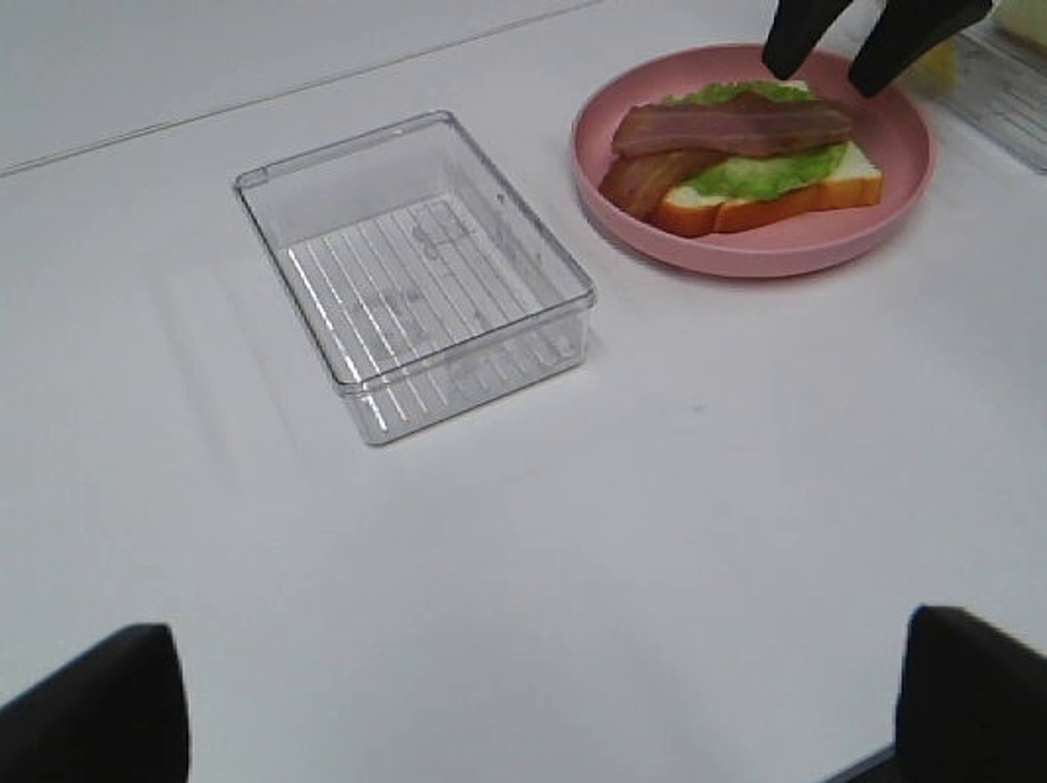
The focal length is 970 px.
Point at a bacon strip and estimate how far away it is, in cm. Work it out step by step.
Pixel: (751, 126)
Edges: (619, 124), (851, 124)
Span in the image = 851 - 619 = 232 px
Real span ≈ 13.3 cm
Depth = focal length * real span / span in the image = 970 * 13.3 / 232 = 55.6 cm
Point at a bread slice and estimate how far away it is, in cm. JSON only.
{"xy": [690, 214], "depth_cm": 54.5}
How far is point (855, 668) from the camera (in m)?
0.383
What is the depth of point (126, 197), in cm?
61.5
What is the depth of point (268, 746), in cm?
37.5
